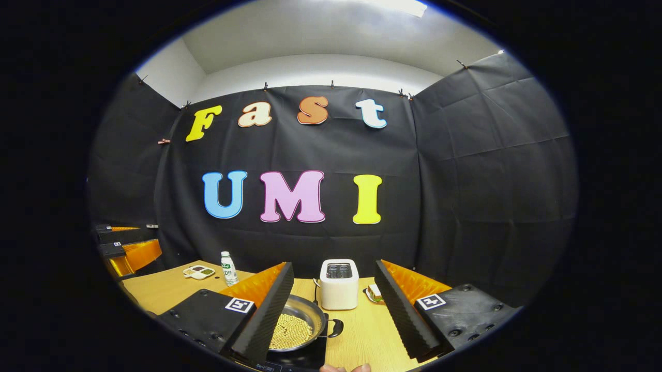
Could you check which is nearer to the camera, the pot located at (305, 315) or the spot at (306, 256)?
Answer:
pot located at (305, 315)
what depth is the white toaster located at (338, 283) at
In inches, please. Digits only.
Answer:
17.3
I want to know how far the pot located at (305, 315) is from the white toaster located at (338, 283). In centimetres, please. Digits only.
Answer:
17.4
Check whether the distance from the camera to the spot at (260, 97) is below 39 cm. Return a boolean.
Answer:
false
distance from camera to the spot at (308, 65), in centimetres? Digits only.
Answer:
112.2
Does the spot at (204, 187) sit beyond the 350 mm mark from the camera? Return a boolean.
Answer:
true
